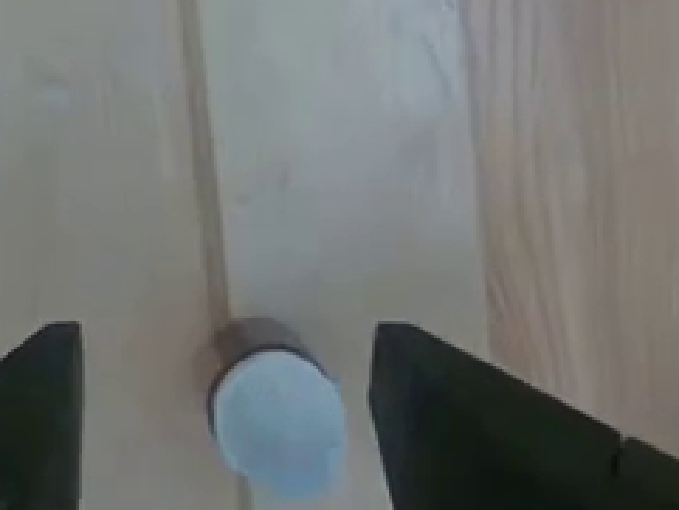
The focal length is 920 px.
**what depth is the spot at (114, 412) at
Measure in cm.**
Approx. 15.4 cm

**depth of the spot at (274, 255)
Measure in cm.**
Approx. 15.7 cm

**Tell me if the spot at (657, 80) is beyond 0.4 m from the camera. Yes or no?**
No

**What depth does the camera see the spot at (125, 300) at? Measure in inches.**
Approx. 6.0 in

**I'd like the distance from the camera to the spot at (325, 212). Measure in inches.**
Approx. 6.2 in

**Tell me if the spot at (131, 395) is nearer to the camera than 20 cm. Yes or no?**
Yes

